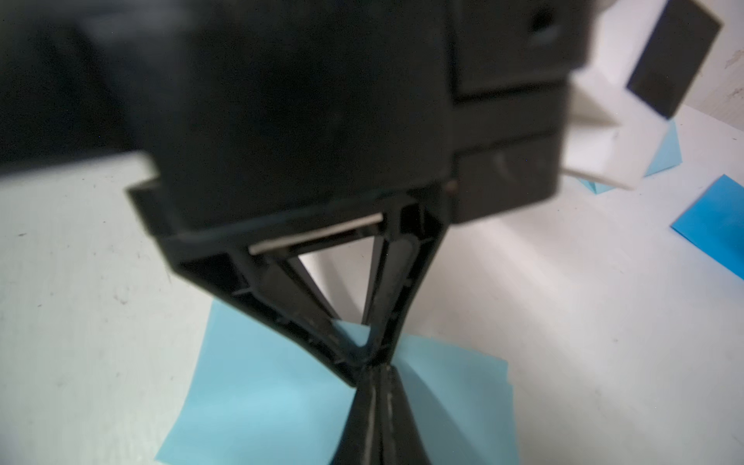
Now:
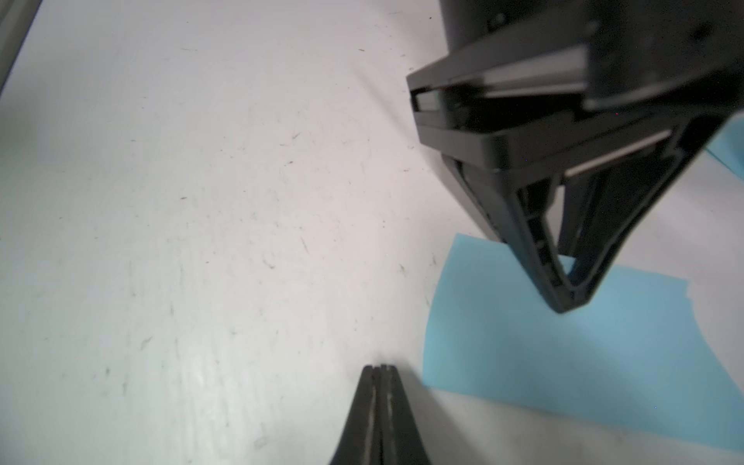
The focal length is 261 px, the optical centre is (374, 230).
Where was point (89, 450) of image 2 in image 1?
out of view
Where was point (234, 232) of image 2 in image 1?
[81, 268]
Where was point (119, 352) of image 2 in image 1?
out of view
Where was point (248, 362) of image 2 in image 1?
[71, 416]
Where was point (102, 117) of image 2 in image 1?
out of view
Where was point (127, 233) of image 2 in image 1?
out of view
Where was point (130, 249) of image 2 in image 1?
out of view
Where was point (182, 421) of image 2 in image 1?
out of view
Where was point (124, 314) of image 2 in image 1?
out of view
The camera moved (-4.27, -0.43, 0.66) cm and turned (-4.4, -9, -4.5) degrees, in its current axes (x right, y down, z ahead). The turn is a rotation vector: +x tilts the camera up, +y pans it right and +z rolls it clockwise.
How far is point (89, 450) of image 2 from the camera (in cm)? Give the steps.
Match in image 1: out of view, so can't triangulate
Estimated depth ≈ 8.7 cm
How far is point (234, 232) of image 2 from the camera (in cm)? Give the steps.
Match in image 1: (81, 268)
Lens distortion: small
Without the rotation = (81, 268) rotated by (4.4, 9, 4.5) degrees = (160, 226)
Parallax in x = 160 − 234 = -74 px
Pixels from centre = 160 − 374 = -214 px
Depth = (focal length × move right − pixels from centre × move ahead) ÷ parallax = (261 × (-4.27) − (-214) × 0.66) ÷ (-74) = (-1114.47 − (-141.24)) ÷ (-74) = -973.23 ÷ (-74) = 13.2 cm
